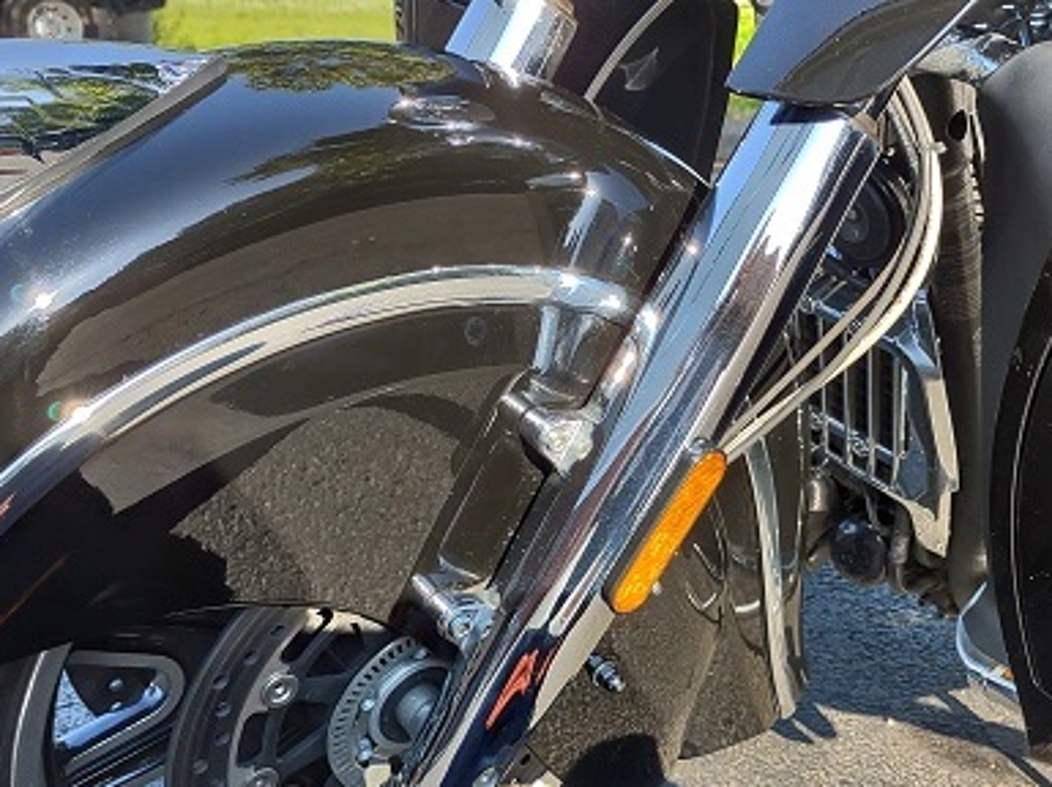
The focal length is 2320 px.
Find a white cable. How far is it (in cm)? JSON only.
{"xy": [870, 299], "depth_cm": 166.6}
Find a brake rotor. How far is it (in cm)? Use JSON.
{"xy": [291, 769], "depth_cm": 178.5}
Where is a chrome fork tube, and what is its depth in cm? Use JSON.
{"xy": [646, 435], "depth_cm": 155.0}
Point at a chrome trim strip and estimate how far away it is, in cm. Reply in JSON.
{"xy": [143, 408], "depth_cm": 146.6}
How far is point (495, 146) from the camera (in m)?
1.596
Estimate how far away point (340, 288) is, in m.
1.518
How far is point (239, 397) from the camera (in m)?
1.504
